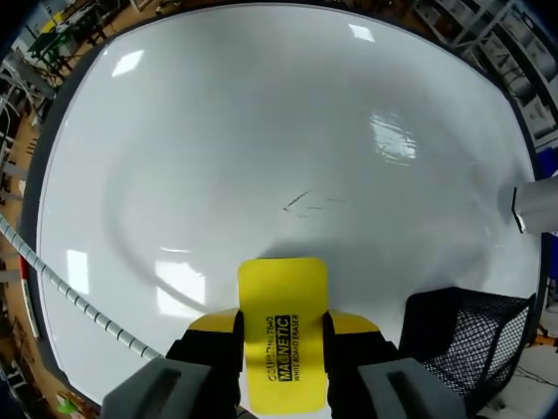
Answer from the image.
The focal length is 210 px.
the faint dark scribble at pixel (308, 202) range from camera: 15.1cm
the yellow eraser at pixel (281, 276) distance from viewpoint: 10.1cm
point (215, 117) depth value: 16.1cm
